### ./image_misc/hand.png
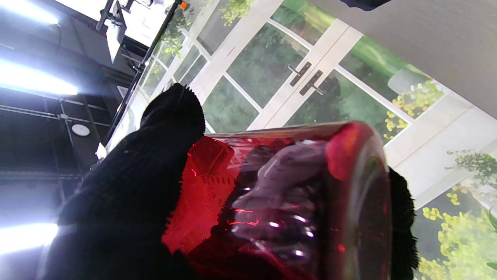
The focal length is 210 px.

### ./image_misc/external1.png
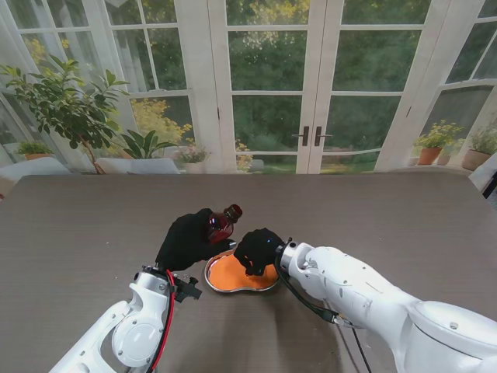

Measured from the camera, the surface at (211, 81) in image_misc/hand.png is 77.2 cm away.
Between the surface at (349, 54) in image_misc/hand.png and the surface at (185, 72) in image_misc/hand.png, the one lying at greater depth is the surface at (185, 72) in image_misc/hand.png.
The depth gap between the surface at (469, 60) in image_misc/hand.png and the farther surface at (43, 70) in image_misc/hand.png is 277.6 cm.
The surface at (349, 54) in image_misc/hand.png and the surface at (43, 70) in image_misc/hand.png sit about 419.4 cm from each other.
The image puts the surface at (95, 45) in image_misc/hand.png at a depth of 400.1 cm.
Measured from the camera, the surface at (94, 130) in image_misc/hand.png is 301.1 cm away.
